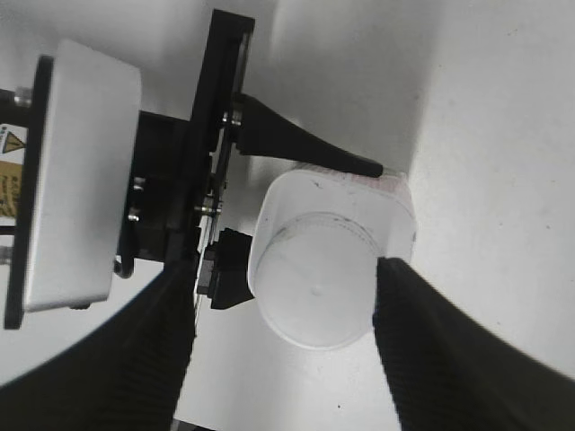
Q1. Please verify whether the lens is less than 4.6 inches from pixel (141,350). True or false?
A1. True.

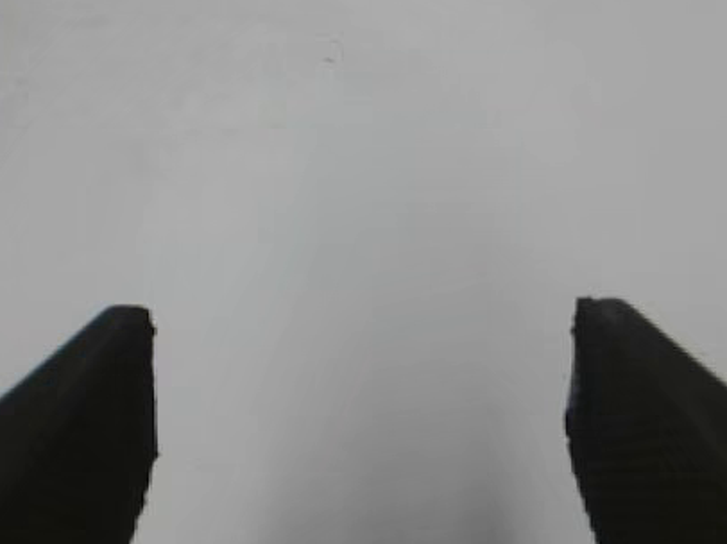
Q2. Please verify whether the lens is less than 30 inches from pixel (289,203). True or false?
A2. True.

